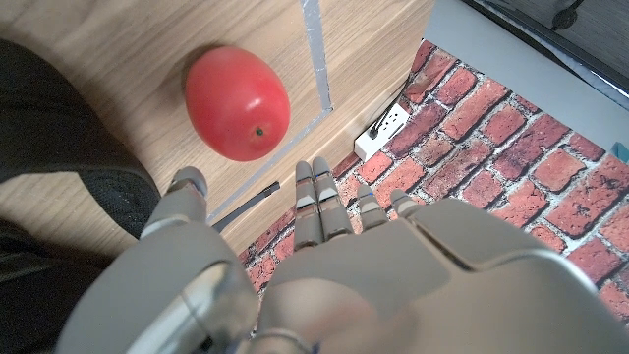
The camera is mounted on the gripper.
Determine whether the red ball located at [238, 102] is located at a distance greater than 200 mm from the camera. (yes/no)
No.
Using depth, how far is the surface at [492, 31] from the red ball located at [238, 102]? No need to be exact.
About 1749 mm.
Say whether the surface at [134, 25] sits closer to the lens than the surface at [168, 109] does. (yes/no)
Yes.
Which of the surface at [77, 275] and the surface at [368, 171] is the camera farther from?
The surface at [368, 171].
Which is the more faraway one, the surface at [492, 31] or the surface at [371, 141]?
The surface at [492, 31].
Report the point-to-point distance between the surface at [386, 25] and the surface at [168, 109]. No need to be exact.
About 281 mm.
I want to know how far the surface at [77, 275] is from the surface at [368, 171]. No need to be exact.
About 536 mm.
